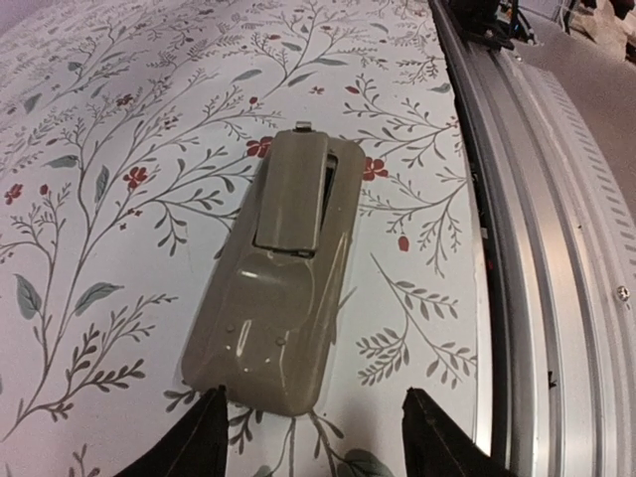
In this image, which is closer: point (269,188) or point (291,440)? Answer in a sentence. Comparing point (269,188) and point (291,440), the smaller distance from the camera belongs to point (291,440).
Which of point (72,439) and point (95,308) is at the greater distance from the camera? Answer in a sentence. Looking at point (72,439) and point (95,308), the one further back is point (95,308).
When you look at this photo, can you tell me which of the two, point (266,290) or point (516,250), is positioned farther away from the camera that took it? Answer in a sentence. Comparing point (516,250) and point (266,290), the more distant object is point (516,250).
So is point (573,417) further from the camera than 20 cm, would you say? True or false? False
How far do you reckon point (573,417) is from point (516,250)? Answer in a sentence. Measured in 3D, the distance from point (573,417) to point (516,250) is 9.2 cm.
